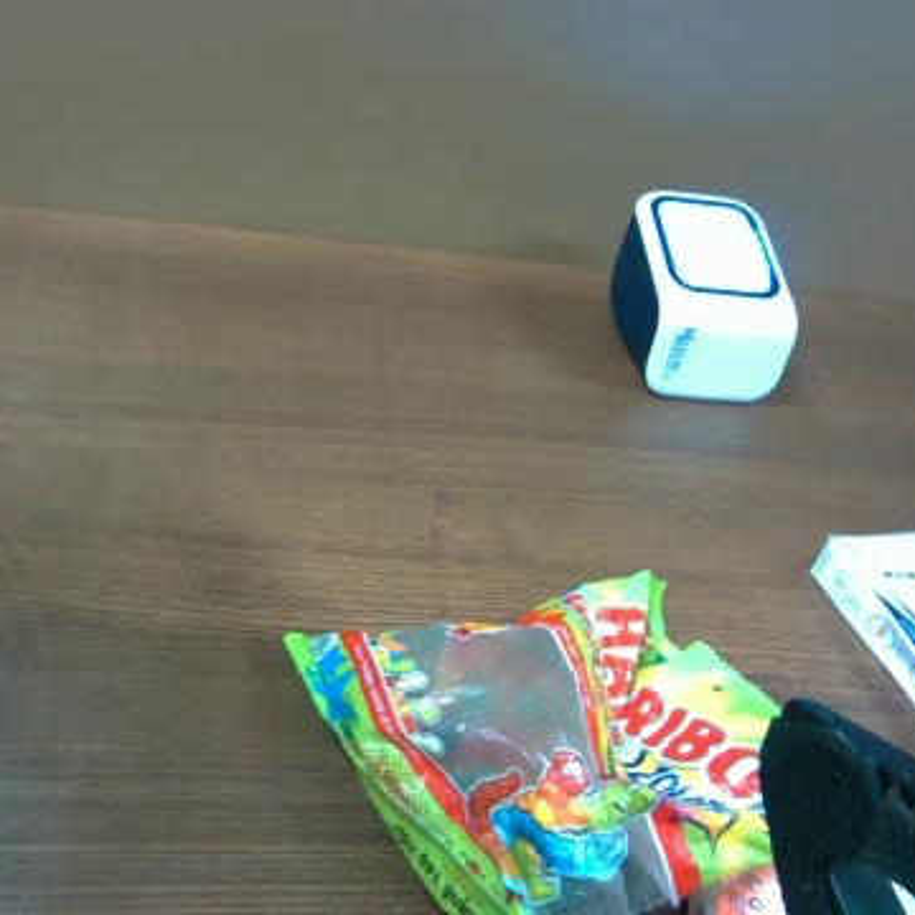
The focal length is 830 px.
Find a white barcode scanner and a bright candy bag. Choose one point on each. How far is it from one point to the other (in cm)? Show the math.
White barcode scanner: pixel (707, 321), depth ~ 48.4 cm
Bright candy bag: pixel (550, 735), depth ~ 27.0 cm
Offset across the image ~ 22.5 cm
Depth offset = 48.4 - 27.0 = 21.4 cm
Straight-line distance = sqrt(offset across the image**2 + depth offset**2) = sqrt(22.5**2 + 21.4**2) = 31.1 cm
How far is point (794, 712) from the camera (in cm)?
8.9
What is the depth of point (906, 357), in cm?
59.1
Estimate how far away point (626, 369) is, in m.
0.532
